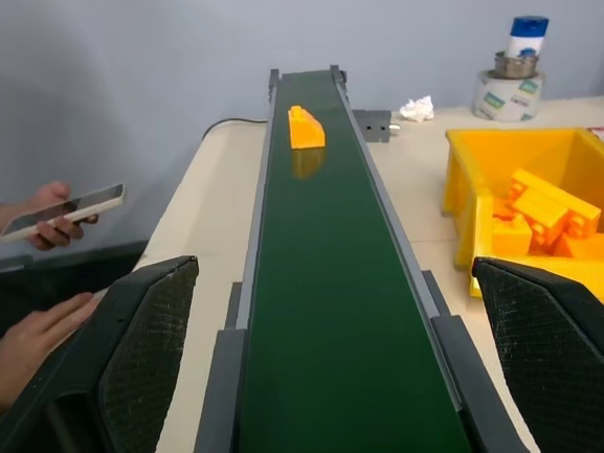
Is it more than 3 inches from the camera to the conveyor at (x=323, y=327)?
yep
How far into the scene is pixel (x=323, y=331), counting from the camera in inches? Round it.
7
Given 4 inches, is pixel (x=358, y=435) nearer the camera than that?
nope
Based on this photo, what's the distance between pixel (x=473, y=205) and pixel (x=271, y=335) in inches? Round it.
8
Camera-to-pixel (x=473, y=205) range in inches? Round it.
12
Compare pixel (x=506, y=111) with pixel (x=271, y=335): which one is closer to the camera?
pixel (x=271, y=335)
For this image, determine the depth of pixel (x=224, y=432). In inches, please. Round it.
5
